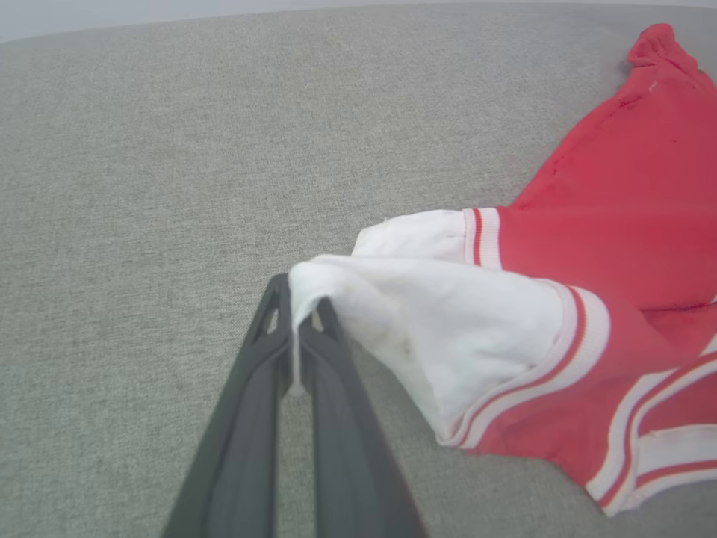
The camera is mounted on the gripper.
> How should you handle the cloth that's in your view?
Grip it firmly and lift it slowly so that it doesn't slip or snag.
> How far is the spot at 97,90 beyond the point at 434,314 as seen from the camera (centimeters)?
13.0 centimeters
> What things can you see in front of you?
A red and white garment, a grey surface and gripper fingers.
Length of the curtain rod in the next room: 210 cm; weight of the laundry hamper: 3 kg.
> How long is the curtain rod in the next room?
The curtain rod in the next room is 210 cm long.
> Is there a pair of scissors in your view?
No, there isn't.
